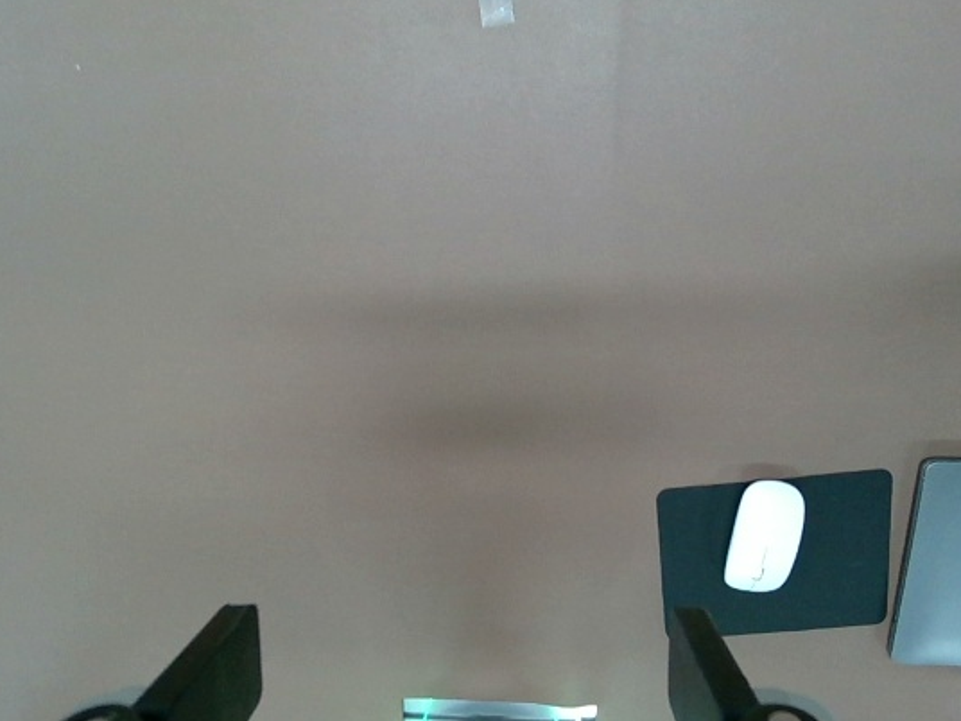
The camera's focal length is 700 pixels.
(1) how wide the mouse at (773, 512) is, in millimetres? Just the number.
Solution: 58
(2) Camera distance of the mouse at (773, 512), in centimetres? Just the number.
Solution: 60.3
